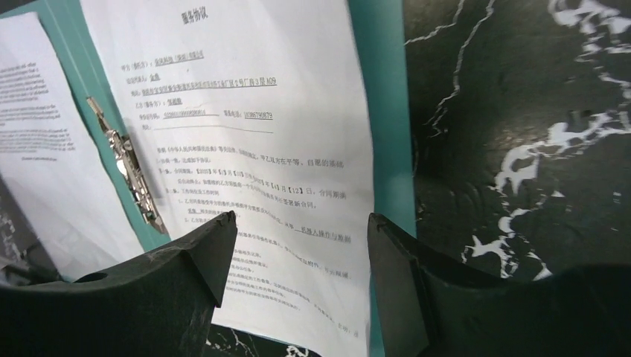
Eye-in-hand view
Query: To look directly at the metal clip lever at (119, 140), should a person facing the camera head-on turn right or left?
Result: right
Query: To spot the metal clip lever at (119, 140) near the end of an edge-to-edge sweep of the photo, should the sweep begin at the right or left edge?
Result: right
